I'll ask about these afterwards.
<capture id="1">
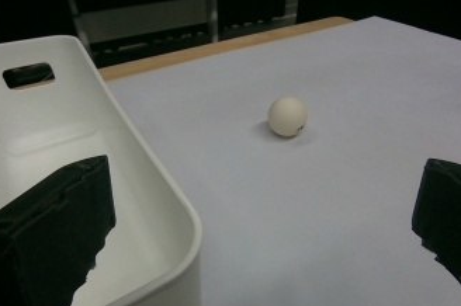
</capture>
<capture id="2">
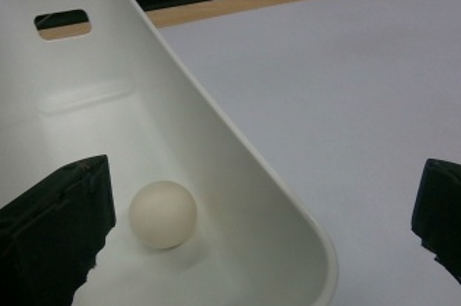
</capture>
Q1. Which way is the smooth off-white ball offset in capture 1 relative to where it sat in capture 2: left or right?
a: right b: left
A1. a: right

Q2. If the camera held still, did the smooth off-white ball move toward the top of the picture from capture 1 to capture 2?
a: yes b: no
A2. b: no

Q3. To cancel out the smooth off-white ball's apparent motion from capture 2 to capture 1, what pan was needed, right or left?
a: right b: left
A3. a: right

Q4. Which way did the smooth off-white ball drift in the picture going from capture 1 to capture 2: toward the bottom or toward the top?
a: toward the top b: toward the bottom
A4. b: toward the bottom

